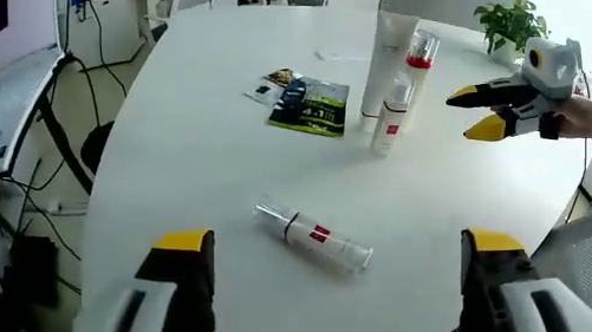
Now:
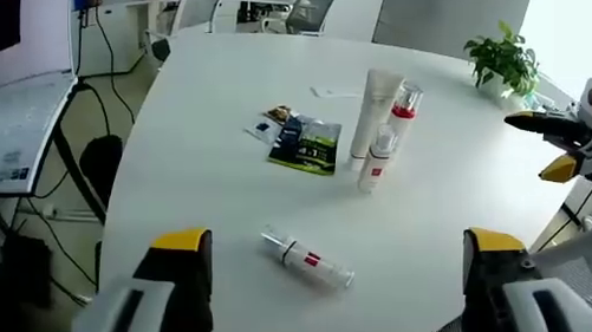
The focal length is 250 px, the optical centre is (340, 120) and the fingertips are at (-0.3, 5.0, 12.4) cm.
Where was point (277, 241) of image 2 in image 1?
[276, 214]
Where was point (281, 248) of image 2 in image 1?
[282, 222]
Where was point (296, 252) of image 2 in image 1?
[301, 226]
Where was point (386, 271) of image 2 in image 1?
[409, 245]
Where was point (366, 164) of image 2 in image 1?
[380, 122]
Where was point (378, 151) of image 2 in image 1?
[394, 104]
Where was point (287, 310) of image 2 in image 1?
[294, 296]
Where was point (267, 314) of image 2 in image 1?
[269, 305]
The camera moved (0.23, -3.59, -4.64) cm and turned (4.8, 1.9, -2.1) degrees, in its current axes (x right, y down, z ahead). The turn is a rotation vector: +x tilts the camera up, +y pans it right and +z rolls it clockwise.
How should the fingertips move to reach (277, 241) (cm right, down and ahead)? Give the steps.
Same point in image 1: (276, 214)
Lens distortion: too large to triangulate
Depth by eye ≈ 26.8 cm
Right of the camera ≈ -7.6 cm
Down from the camera ≈ 14.5 cm
From the fingertips = (right, down, depth) − fingertips = (-7.6, 14.5, 26.8) − (-0.3, 5.0, 12.4) = (-7.3, 9.5, 14.4) cm
Is that point where the fingertips would close? no
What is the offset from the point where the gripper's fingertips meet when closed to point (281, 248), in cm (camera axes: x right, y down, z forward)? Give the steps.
Same point in image 1: (282, 222)
Lens distortion: too large to triangulate
Depth by eye ≈ 26.1 cm
Right of the camera ≈ -6.9 cm
Down from the camera ≈ 15.1 cm
From the fingertips = (right, down, depth) − fingertips = (-6.9, 15.1, 26.1) − (-0.3, 5.0, 12.4) = (-6.6, 10.1, 13.7) cm
Is that point where the fingertips would close? no
